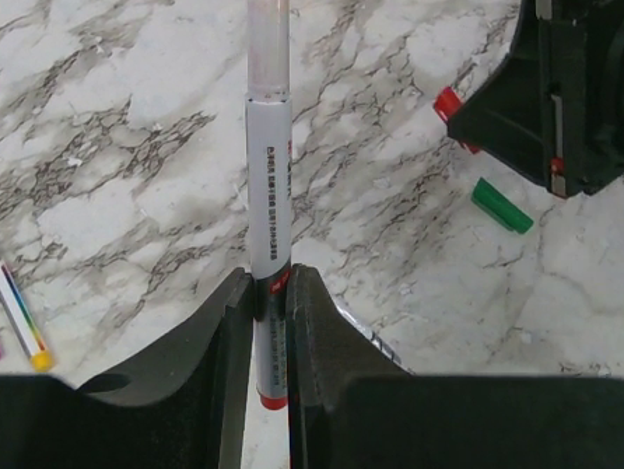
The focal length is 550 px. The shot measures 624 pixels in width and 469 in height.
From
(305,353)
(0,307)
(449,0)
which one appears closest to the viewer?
(305,353)

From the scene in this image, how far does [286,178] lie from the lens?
0.398 feet

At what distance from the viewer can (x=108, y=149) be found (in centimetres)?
34.0

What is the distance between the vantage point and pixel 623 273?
0.335m

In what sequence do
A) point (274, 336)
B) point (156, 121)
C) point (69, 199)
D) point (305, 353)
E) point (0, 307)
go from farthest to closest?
point (156, 121) > point (69, 199) > point (0, 307) > point (274, 336) > point (305, 353)

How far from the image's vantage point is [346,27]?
15.17 inches

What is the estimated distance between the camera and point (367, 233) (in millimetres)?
333

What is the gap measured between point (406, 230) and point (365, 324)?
6.4 cm

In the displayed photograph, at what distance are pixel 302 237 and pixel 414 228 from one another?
2.70 inches

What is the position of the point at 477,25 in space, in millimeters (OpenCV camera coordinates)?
(120, -151, 394)

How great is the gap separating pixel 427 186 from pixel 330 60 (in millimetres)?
111

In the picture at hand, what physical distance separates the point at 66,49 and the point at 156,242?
0.515ft

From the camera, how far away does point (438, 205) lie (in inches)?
13.50

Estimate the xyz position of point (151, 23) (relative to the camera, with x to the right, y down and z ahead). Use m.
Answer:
(-0.113, -0.148, 0.375)

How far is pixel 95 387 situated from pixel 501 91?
24.3 cm

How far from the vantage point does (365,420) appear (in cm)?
3.5

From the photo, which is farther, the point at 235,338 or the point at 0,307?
the point at 0,307

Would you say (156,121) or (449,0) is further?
(449,0)

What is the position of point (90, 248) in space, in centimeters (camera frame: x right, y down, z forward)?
(-13.0, 0.8, 31.7)

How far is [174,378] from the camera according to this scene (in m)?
0.076

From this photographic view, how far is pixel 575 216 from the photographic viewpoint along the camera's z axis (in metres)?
0.347

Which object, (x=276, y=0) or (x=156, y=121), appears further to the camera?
(x=156, y=121)

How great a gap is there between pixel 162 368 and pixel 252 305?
0.059 metres
